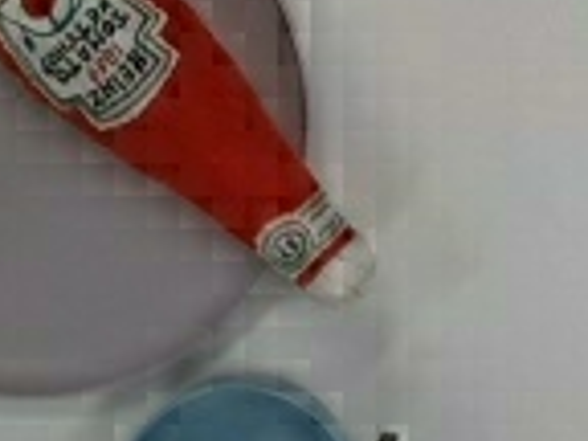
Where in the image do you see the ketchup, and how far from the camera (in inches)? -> (132, 79), 19.9 inches
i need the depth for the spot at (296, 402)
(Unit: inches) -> 21.6 inches
